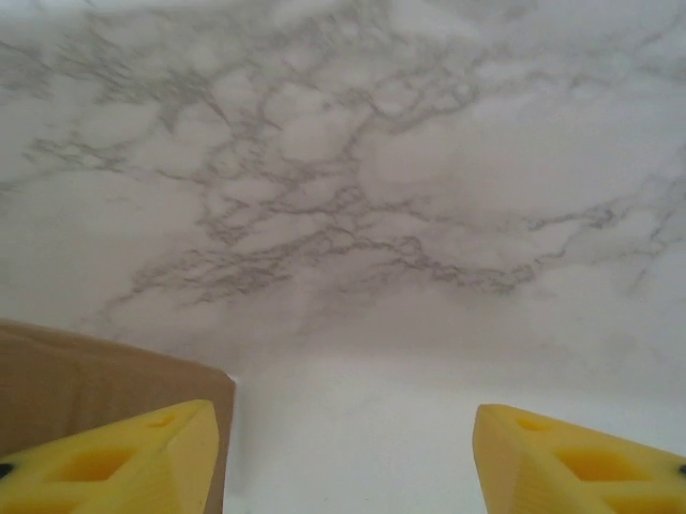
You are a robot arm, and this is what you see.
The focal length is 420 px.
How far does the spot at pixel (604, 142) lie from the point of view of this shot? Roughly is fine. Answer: 0.16 metres
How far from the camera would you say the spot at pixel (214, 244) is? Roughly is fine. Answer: 0.17 metres
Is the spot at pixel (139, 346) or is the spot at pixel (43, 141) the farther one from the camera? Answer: The spot at pixel (43, 141)
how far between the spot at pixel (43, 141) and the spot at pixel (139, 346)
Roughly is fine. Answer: 0.11 metres
